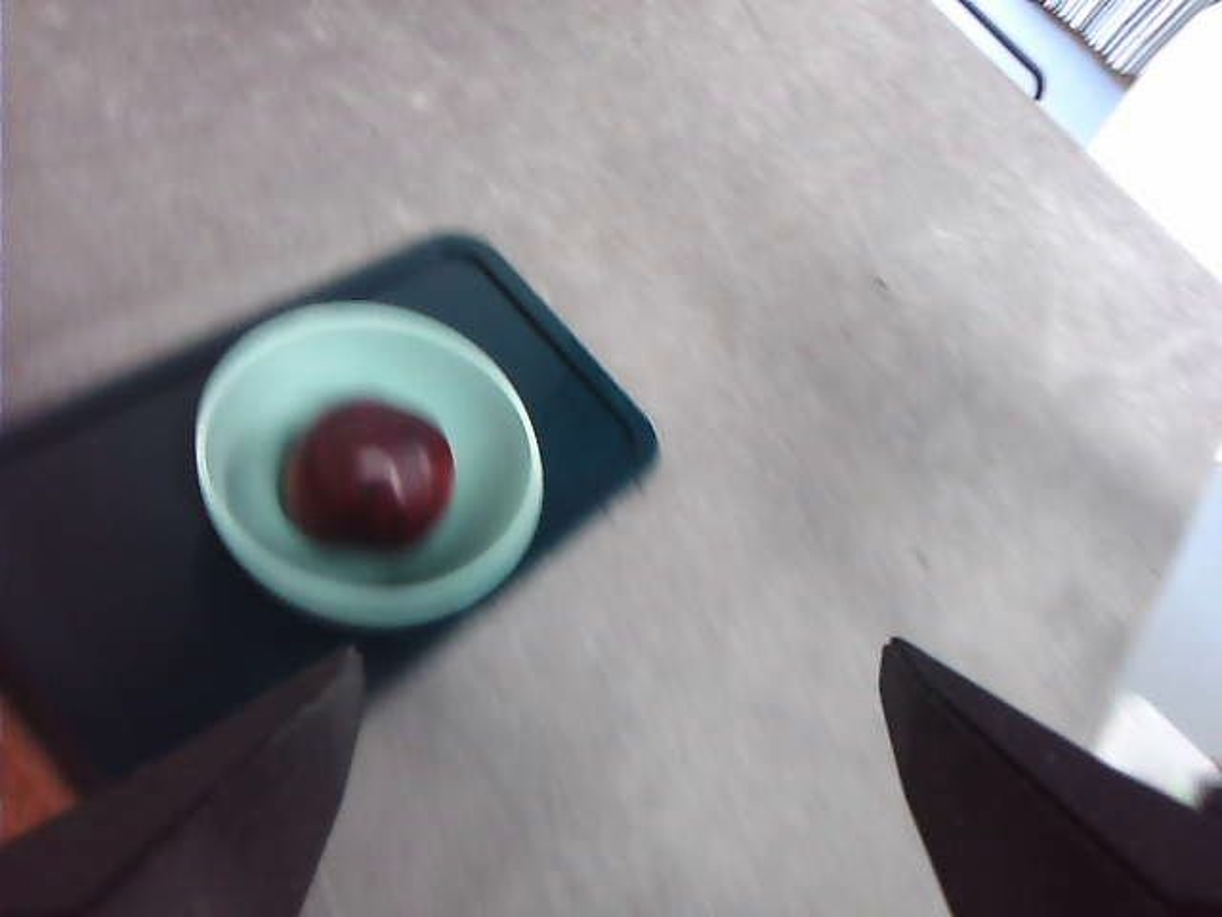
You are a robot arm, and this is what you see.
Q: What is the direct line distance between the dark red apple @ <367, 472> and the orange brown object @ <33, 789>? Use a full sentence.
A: From the dark red apple @ <367, 472> to the orange brown object @ <33, 789> it is 13.7 cm.
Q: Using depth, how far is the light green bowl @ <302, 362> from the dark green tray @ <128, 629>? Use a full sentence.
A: The distance separating the light green bowl @ <302, 362> and the dark green tray @ <128, 629> is roughly 11.5 cm.
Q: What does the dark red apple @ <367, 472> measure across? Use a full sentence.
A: A gripper closing on the dark red apple @ <367, 472> needs an opening of about 6.4 cm.
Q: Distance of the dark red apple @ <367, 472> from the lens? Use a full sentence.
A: Measured from the camera, the dark red apple @ <367, 472> is 32.0 cm away.
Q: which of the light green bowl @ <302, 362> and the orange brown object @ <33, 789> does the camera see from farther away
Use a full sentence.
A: Comparing the light green bowl @ <302, 362> with the orange brown object @ <33, 789>, the object at greater depth is the light green bowl.
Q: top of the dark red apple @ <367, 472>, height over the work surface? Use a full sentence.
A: The top of the dark red apple @ <367, 472> is 5.6 cm above the work surface.
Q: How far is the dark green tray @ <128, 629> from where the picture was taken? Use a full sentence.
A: The camera sees the dark green tray @ <128, 629> at a depth of 31.1 cm.
